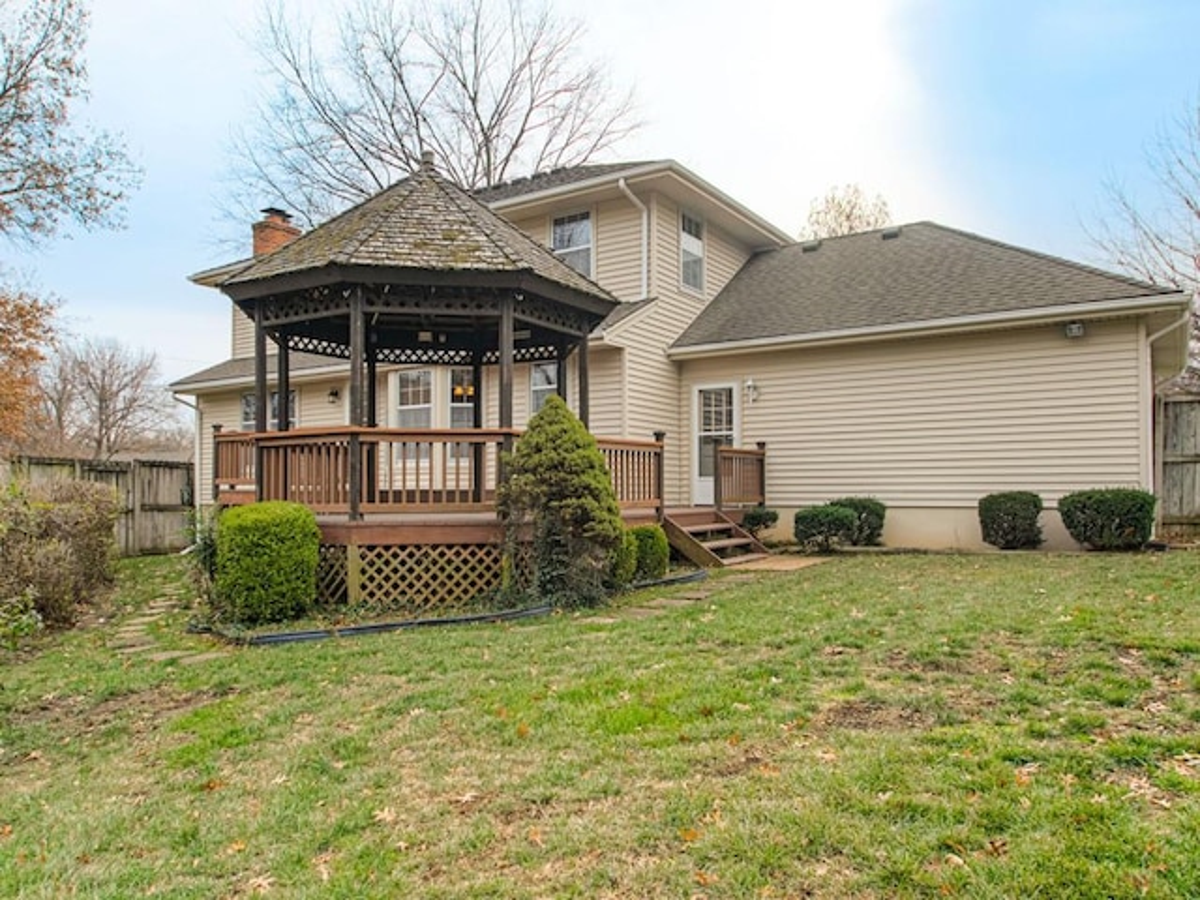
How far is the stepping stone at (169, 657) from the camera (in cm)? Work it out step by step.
Opposite edges: (150, 658), (188, 652)
Real span ≈ 28.8 cm
Span in pixels = √((188 - 150)² + (658 - 652)²) = 38 px
Focal length ≈ 800 px
Depth = focal length · real span / span in pixels = 800 · 28.8 / 38 = 606.3 cm
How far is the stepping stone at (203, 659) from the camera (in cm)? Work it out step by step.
Opposite edges: (179, 663), (228, 652)
Real span ≈ 36.9 cm
Span in pixels = √((228 - 179)² + (663 - 652)²) = 50 px
Depth = focal length · real span / span in pixels = 800 · 36.9 / 50 = 590.4 cm
